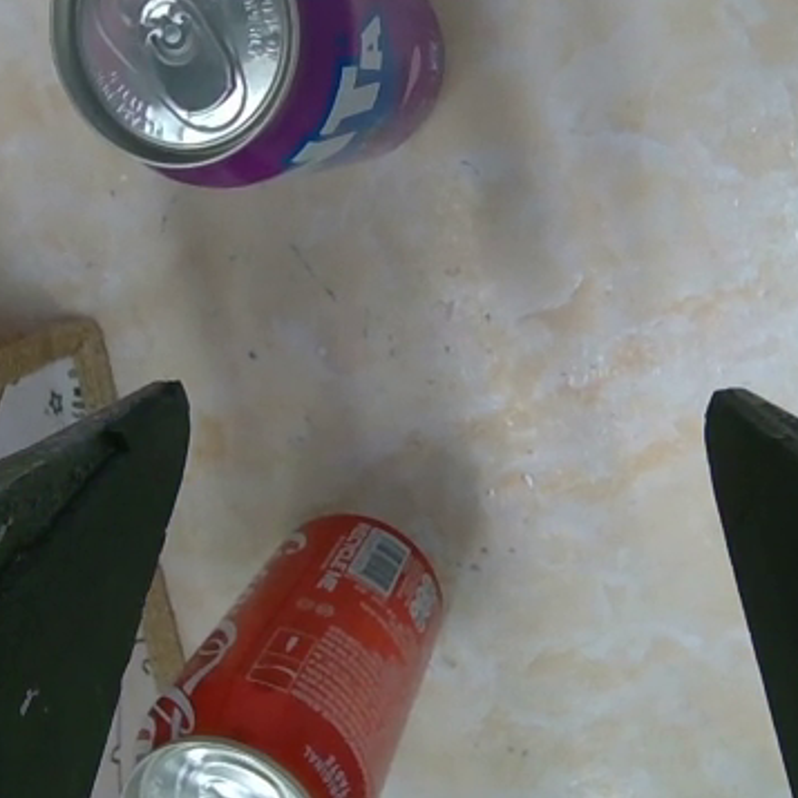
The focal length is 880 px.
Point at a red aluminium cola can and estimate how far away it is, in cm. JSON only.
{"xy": [287, 707], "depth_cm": 21.6}
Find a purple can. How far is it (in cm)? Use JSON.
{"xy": [233, 45], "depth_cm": 17.4}
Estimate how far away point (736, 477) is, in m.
0.134
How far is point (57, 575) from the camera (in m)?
0.102
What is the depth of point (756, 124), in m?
0.266
